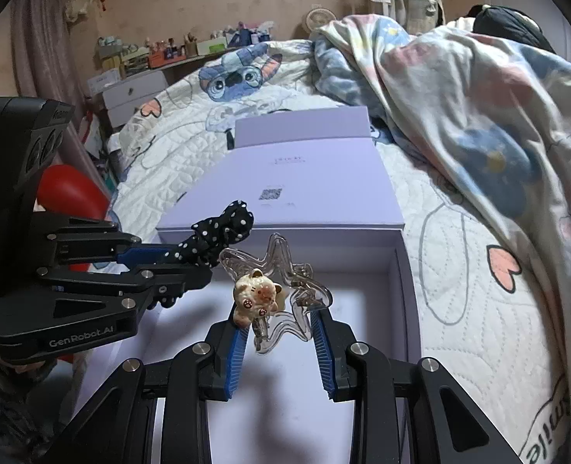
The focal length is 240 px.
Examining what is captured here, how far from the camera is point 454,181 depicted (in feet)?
0.82

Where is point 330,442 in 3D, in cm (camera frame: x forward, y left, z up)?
(11.0, -3.1, -13.8)

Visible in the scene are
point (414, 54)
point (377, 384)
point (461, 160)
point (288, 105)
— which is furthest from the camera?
point (288, 105)

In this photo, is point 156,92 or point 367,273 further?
point 156,92

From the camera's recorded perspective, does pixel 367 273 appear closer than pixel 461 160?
Yes

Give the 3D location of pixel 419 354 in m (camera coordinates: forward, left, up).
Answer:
(0.100, -0.071, -0.064)

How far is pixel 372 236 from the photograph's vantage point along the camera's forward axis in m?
0.17

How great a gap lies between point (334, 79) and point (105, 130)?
1467 millimetres

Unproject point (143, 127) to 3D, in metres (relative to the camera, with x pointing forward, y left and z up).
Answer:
(0.468, 0.344, 0.259)

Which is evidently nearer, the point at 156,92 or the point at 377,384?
the point at 377,384

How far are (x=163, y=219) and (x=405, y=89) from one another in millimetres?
422

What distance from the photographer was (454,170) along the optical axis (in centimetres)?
24.7

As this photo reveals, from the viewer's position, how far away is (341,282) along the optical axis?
0.20 meters

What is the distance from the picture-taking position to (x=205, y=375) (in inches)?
2.62

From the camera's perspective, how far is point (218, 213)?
0.21 meters

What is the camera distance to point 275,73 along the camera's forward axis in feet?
1.90

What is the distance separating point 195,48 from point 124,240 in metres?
1.65

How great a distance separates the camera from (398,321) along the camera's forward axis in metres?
0.14

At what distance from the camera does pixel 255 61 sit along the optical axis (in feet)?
1.85

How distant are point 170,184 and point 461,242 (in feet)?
1.30

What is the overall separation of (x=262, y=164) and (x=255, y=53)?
503 mm

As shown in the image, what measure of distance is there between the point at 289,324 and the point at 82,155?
4.835 feet

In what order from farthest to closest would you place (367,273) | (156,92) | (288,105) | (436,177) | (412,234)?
1. (156,92)
2. (288,105)
3. (436,177)
4. (412,234)
5. (367,273)
